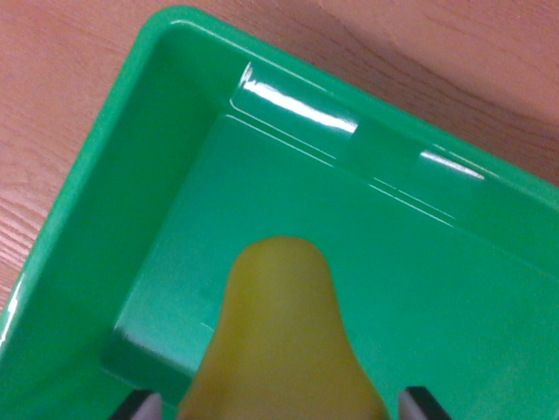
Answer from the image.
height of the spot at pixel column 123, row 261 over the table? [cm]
It's 3.9 cm up.
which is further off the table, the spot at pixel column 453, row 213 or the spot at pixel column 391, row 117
It's the spot at pixel column 391, row 117.
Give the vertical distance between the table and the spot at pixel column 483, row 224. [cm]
Its height is 2.6 cm.
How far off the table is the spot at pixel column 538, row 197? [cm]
Its height is 13.3 cm.
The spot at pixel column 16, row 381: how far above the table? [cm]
It's 9.8 cm up.
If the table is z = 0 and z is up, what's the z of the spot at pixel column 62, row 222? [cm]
It's 13.0 cm up.
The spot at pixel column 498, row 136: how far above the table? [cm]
Its height is 0.0 cm.
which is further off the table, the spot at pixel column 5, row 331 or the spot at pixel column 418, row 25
The spot at pixel column 5, row 331 is higher.
